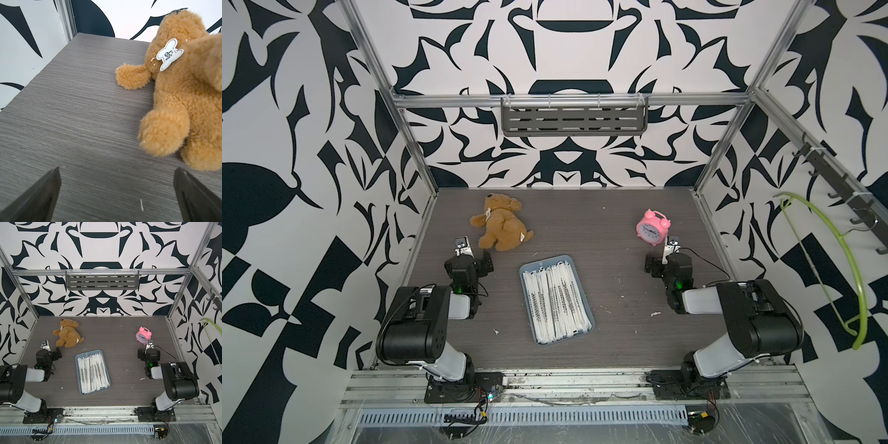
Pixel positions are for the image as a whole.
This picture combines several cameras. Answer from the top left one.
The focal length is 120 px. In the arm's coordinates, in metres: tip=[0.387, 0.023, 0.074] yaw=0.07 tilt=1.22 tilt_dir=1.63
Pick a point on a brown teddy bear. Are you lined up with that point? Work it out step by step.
Brown teddy bear: at (213, 115)
Going straight down, the gripper lands at: (112, 195)
Offset right in the picture ≈ 0.105 m
Offset up in the picture ≈ 0.054 m
Picture right, in the arm's axes = (cos(yaw), sin(yaw)) = (cos(0.07), sin(0.07)) = (0.998, 0.070)
Picture up, in the arm's axes = (-sin(yaw), cos(yaw)) = (-0.070, 0.998)
Move = offset right * picture right + offset up * picture up = 0.105 * (0.998, 0.070) + 0.054 * (-0.070, 0.998) = (0.101, 0.061) m
Target = tip + move = (0.387, 0.023) + (0.101, 0.061) = (0.488, 0.084) m
Length of the move = sqrt(0.101^2 + 0.061^2) = 0.118 m
Lined up (within 0.02 m)? 0.118 >= 0.02, so no
